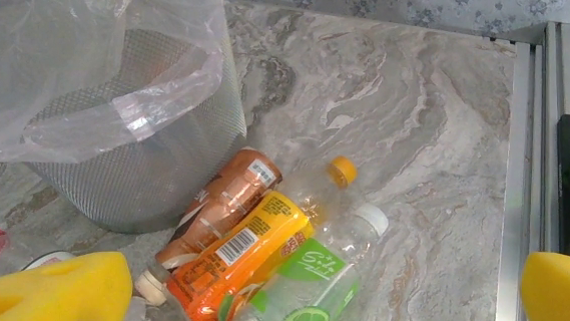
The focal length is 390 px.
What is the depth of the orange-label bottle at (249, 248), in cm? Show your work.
Real size: about 12.2 cm
Endpoints: (186, 312), (295, 203)
Size in pixels = sqrt((295 - 186)^2 + (312 - 203)^2) = 154 px
Distance = focal length * real size / size in pixels = 390 * 12.2 / 154 = 30.9 cm
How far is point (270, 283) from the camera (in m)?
0.314
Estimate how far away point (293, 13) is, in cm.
67.8
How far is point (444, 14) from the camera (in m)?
0.677
